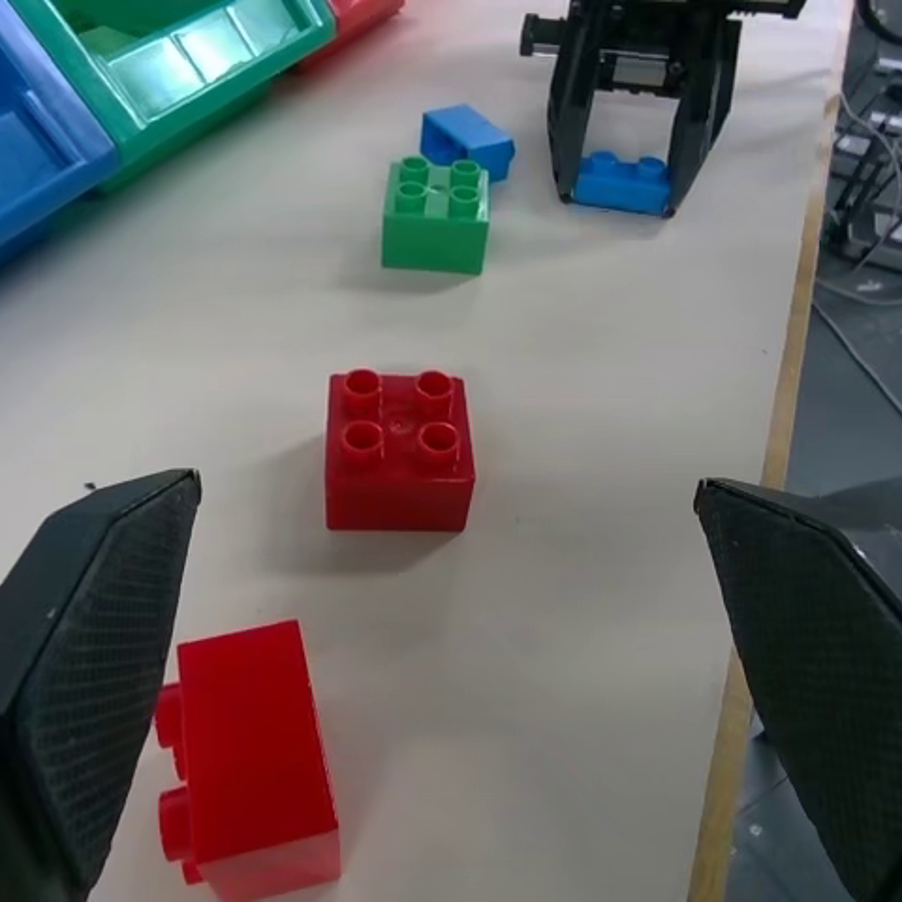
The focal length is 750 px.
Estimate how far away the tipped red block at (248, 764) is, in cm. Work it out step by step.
Actual size: about 2.0 cm
Endpoints: (181, 778), (323, 749)
Size in the image = sqrt((323 - 181)^2 + (778 - 749)^2) = 145 px
Distance = focal length * actual size / size in the image = 750 * 2.0 / 145 = 10.3 cm
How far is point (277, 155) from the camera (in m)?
0.270
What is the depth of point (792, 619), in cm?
8.0
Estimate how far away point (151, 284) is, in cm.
21.8
